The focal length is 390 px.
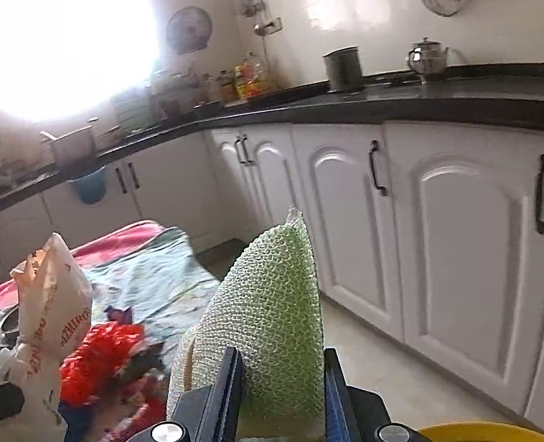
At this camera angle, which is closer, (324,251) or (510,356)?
(510,356)

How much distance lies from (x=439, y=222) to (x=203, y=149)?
1366mm

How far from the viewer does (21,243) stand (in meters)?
1.523

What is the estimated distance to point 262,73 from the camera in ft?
6.664

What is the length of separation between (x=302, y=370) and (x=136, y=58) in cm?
241.1

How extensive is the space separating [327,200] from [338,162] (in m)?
0.151

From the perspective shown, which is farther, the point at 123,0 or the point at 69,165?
the point at 123,0

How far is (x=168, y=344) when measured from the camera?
1.399ft

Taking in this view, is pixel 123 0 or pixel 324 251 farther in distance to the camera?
pixel 123 0

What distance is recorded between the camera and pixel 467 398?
82.9 cm

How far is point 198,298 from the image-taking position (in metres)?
0.502

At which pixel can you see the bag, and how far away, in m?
(48, 319), 0.201 m

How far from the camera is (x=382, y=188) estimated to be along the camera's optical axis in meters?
0.837

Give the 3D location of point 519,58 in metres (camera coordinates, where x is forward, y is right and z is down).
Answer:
(0.893, 0.716, -0.504)

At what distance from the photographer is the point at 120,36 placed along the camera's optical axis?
2047 mm

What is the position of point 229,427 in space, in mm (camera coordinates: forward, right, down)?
(84, -11, 50)

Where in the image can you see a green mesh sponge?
(268, 319)

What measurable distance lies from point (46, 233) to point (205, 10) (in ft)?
5.417

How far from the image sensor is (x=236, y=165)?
1641 millimetres
